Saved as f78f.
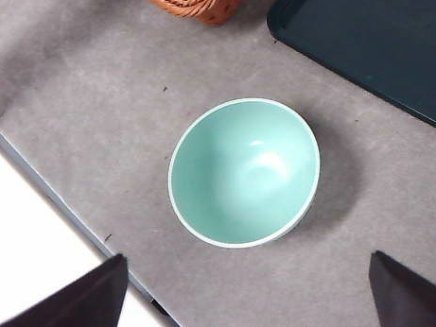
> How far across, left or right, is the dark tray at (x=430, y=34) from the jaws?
Right by 0.157 metres
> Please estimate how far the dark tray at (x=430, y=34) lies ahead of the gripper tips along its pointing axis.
0.280 metres
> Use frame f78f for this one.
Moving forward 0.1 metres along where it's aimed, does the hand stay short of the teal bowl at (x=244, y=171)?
Yes
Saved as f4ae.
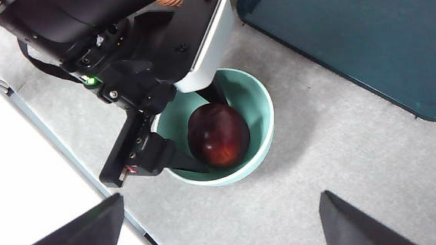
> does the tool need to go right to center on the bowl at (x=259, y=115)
Yes
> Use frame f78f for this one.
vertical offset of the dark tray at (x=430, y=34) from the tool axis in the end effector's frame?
Up by 0.043 metres
